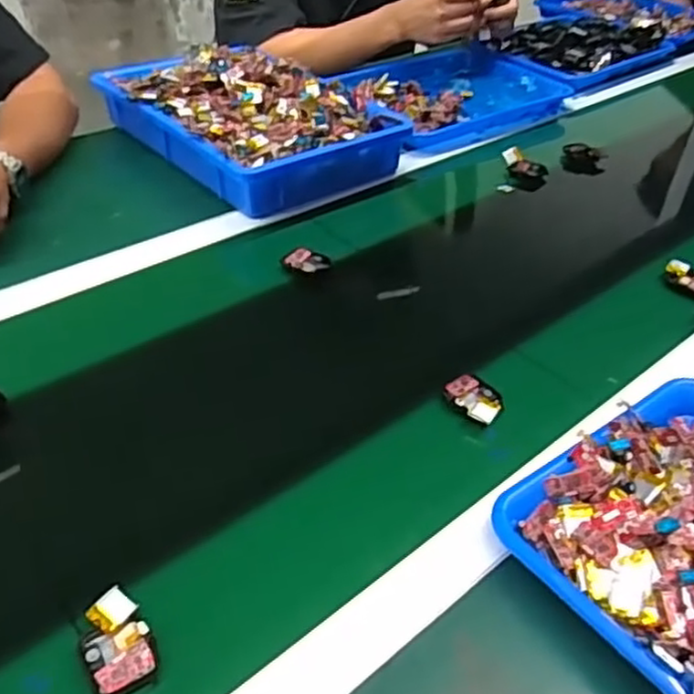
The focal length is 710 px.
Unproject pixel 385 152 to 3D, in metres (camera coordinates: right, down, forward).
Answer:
(0.046, -0.231, 0.846)

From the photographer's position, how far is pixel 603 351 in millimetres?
636

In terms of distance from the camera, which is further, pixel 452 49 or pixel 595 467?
pixel 452 49

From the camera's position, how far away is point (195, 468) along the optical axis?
2.200 feet

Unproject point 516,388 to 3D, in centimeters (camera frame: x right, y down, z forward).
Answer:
(14.0, 3.4, 58.0)

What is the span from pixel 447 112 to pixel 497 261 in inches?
55.90

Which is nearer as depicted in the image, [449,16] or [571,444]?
[571,444]

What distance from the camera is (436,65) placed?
1.180m

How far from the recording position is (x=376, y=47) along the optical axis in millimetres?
1112

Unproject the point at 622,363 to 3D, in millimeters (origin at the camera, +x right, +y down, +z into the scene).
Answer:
(245, 15, 622)

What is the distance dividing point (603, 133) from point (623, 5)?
0.378 m

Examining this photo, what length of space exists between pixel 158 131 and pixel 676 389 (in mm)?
623

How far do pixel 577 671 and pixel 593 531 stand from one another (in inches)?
3.27

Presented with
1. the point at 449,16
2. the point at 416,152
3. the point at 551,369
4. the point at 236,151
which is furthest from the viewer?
the point at 449,16

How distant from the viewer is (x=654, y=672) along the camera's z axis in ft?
1.217

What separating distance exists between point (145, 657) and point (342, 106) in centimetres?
66.5

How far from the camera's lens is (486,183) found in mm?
999

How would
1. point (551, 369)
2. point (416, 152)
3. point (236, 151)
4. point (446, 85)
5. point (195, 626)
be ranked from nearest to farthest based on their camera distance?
point (195, 626) < point (551, 369) < point (236, 151) < point (416, 152) < point (446, 85)

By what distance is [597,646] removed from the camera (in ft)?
1.327

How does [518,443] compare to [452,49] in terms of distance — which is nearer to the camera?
[518,443]

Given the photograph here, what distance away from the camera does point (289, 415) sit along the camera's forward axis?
2.272 ft

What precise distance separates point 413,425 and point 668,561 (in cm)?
19.9

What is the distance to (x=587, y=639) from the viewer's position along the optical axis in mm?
409
